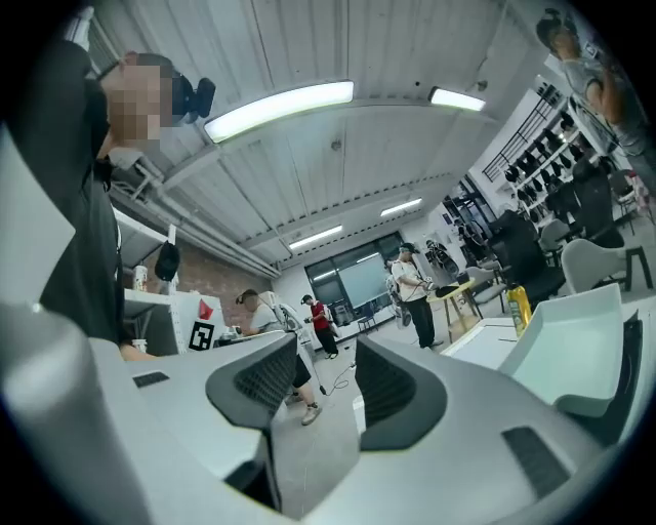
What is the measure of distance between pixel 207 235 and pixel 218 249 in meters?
0.384

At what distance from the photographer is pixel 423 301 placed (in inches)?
73.10

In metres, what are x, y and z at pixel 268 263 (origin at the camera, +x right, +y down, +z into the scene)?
(-1.718, 0.083, 4.260)

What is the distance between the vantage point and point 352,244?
4553 mm

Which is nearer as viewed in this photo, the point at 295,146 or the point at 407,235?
the point at 295,146

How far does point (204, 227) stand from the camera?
169.8cm

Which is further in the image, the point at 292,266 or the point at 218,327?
the point at 292,266

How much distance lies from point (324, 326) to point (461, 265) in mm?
4512

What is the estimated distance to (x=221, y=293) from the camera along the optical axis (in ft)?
7.315

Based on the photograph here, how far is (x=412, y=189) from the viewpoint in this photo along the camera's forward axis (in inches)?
125.77

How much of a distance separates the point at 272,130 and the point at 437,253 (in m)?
4.620

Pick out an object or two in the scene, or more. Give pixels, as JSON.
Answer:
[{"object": "pan", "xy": [574, 344]}]

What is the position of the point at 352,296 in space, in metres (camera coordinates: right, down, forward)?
(0.702, 1.063, 4.354)

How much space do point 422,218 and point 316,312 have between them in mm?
4387

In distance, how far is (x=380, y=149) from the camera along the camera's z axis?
2061 mm

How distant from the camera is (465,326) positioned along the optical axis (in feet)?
4.040

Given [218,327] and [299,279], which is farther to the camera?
[299,279]

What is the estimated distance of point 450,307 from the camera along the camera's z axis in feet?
8.602
